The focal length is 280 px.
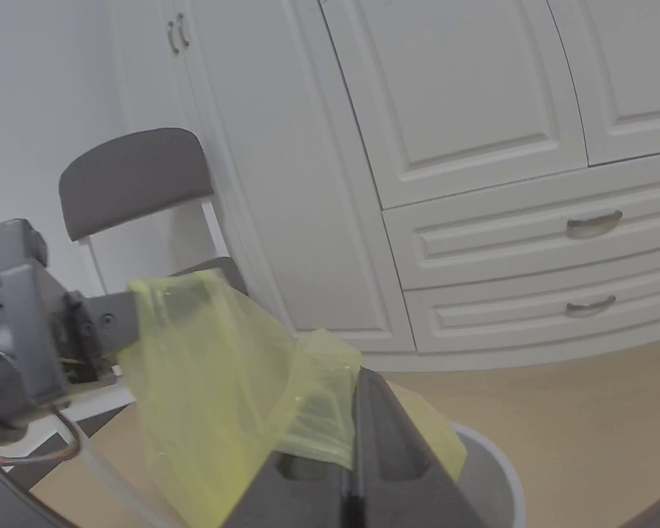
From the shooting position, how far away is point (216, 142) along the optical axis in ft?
2.09

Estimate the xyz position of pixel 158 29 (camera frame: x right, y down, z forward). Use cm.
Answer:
(-52.2, -66.5, 56.1)

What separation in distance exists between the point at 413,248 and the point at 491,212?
0.547ft

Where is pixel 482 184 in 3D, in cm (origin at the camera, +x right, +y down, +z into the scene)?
(27.3, -13.7, 43.9)

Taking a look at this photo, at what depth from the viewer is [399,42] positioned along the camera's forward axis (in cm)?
38.7

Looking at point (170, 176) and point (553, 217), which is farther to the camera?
point (170, 176)

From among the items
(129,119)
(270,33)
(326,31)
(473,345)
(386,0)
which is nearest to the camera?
(386,0)

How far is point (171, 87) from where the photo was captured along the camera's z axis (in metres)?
0.62

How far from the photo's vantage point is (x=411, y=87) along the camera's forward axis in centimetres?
41.5

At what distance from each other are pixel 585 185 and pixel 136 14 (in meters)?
1.30

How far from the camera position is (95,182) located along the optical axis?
1.727 feet

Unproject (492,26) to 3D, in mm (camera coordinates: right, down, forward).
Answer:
(269, -388, 311)

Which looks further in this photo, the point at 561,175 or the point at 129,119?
the point at 129,119

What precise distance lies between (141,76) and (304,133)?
64.5 cm

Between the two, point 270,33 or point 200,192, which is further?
point 200,192

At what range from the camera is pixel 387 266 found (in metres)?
0.59

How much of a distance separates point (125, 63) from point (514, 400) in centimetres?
147.3

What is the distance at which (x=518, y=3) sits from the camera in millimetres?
273

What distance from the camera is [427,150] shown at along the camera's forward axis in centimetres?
45.4

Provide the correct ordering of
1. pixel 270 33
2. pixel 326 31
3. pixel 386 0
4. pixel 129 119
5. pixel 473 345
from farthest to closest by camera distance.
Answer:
pixel 129 119 > pixel 473 345 > pixel 270 33 > pixel 326 31 > pixel 386 0

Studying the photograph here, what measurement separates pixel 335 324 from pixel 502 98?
62.4cm

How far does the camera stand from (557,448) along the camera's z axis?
359mm

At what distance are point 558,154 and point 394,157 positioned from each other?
29.9 centimetres
